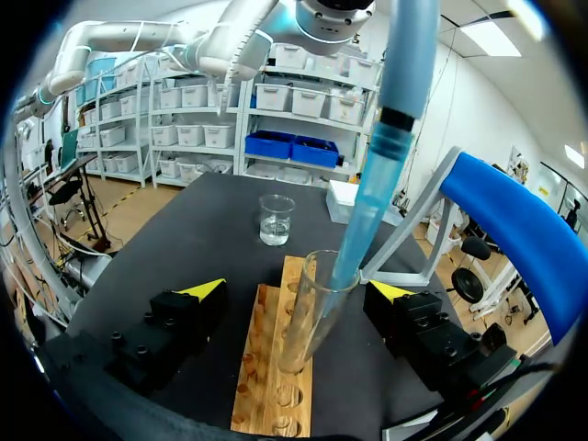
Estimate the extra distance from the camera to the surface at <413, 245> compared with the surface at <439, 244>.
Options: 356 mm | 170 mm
170 mm
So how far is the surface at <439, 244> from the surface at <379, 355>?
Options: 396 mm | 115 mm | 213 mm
213 mm
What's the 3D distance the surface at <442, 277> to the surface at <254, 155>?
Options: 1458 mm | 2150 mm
2150 mm
